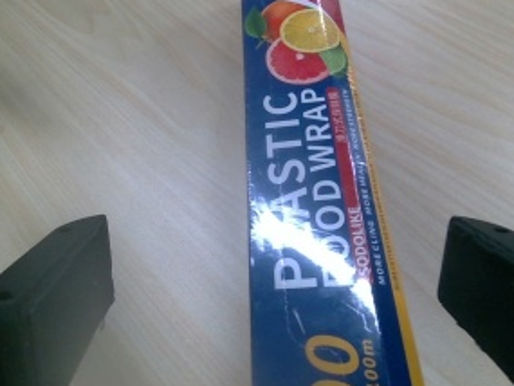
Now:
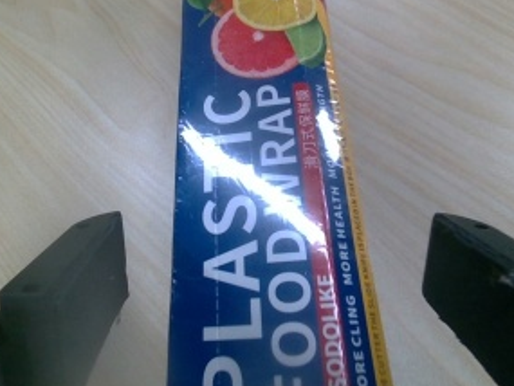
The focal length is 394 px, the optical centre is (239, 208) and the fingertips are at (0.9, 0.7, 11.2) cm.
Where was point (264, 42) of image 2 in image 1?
[304, 60]
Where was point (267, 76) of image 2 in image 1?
[308, 83]
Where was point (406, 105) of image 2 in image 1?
[407, 114]
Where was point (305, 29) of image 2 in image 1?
[333, 52]
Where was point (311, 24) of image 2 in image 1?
[336, 49]
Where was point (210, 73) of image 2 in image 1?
[266, 80]
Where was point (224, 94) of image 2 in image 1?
[278, 94]
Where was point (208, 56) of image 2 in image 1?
[264, 69]
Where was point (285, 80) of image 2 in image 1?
[321, 85]
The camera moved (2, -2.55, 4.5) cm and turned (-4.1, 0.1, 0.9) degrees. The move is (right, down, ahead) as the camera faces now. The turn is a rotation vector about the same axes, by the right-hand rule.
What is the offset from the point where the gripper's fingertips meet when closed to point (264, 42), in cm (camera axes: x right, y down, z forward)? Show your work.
Match in image 1: (304, 60)
Lens distortion: small
With the camera's turn undone = (304, 60) rotated by (4.1, -0.1, -0.9) degrees = (303, 26)
Parallax in x = 303 - 264 = 39 px
Pixels from centre = 303 - 239 = 64 px
Depth = (focal length * move right - pixels from centre * move ahead) / parallax = (394 * 2 - 64 * 4.5) / 39 = (788 - 288) / 39 = 500 / 39 = 12.8 cm
Right of the camera = (x - centre x) * depth / focal length = (264 - 239) * 12.8 / 394 = 0.8 cm
Down from the camera = (y - centre y) * depth / focal length = (42 - 208) * 12.8 / 394 = -5.4 cm
From the fingertips = (right, down, depth) - fingertips = (0.8, -5.4, 12.8) - (0.9, 0.7, 11.2) = (-0.1, -6.1, 1.6) cm
Between the fingers? no
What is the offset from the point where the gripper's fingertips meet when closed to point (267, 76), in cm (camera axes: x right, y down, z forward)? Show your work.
Match in image 1: (308, 83)
Lens distortion: small
With the camera's turn undone = (308, 83) rotated by (4.1, -0.1, -0.9) degrees = (307, 50)
Parallax in x = 307 - 267 = 40 px
Pixels from centre = 307 - 239 = 68 px
Depth = (focal length * move right - pixels from centre * move ahead) / parallax = (394 * 2 - 68 * 4.5) / 40 = (788 - 306) / 40 = 482 / 40 = 12.1 cm
Right of the camera = (x - centre x) * depth / focal length = (267 - 239) * 12.1 / 394 = 0.9 cm
Down from the camera = (y - centre y) * depth / focal length = (76 - 208) * 12.1 / 394 = -4.1 cm
From the fingertips = (right, down, depth) - fingertips = (0.9, -4.1, 12.1) - (0.9, 0.7, 11.2) = (0.0, -4.8, 0.9) cm
Between the fingers? no
